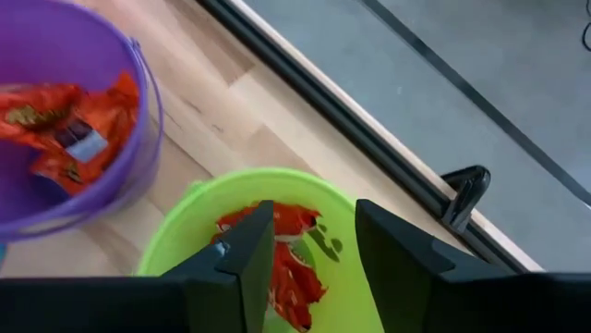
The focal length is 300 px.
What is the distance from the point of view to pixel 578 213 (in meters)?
1.387

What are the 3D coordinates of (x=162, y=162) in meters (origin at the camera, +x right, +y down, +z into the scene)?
(-0.125, -0.003, 0.286)

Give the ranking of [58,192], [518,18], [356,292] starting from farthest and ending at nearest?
[518,18], [58,192], [356,292]

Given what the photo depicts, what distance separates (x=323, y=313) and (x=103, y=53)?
0.258m

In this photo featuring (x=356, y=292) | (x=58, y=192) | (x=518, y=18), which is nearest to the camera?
(x=356, y=292)

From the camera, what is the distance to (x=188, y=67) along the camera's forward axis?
0.316 m

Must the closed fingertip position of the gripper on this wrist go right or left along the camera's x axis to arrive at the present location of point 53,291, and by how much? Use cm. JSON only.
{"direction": "left", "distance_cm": 3.8}

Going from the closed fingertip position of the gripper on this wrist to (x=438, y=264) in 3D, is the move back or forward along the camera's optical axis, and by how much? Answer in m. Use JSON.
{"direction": "back", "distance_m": 0.046}

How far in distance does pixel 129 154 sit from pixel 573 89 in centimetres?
219.1

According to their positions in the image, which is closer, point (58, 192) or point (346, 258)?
point (346, 258)

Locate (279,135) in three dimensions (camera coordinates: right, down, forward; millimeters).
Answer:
(-15, -31, 314)

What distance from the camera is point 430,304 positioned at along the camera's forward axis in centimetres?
6.2

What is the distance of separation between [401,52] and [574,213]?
110.2cm

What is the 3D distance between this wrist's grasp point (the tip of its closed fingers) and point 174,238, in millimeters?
110

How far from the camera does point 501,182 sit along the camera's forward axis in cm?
135.3

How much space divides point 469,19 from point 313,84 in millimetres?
1736

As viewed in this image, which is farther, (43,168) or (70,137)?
(43,168)

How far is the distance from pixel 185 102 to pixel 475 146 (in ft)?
4.712

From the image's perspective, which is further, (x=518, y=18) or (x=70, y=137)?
(x=518, y=18)

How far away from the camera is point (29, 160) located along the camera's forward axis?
0.255 metres

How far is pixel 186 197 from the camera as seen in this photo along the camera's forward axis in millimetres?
171

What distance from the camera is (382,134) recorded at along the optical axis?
1.061 feet

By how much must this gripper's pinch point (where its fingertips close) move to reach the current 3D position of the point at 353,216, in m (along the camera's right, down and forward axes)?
(0.027, 0.014, 0.080)

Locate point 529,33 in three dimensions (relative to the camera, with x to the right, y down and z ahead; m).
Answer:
(1.322, -0.736, 1.663)

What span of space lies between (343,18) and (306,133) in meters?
1.336

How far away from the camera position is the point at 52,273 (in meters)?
0.246

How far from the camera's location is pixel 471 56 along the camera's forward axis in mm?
1536
